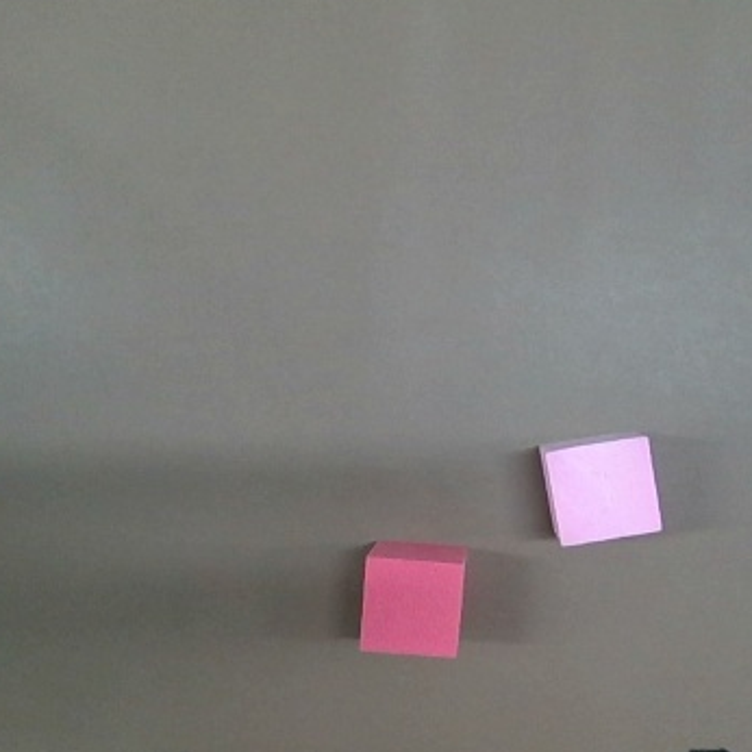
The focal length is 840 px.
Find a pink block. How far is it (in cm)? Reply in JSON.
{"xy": [414, 583], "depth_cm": 51.3}
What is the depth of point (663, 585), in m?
0.57
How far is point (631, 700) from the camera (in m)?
0.58
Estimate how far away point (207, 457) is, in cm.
56.6
